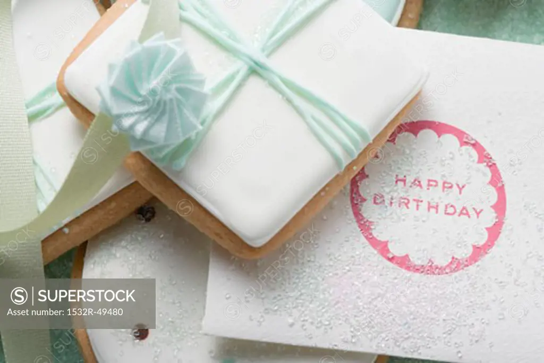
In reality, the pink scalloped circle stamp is 1.1 in wide.
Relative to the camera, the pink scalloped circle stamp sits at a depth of 7.2 in.
